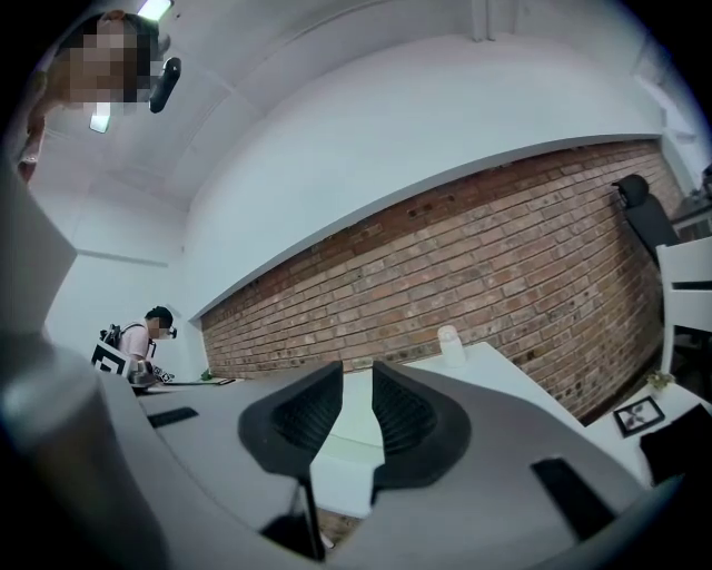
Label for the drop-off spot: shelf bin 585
Figure out whether the point at x=265, y=345 or the point at x=353, y=429 is nearer the camera. The point at x=353, y=429
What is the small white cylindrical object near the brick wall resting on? It is resting on a white table.
Give the depth of the point at x=431, y=335 relative to the camera. [inches] A rough figure will do. ~25 inches
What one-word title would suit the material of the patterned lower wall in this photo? Brick
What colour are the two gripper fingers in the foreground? The gripper fingers are black.
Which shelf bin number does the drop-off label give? The label gives shelf bin 585.
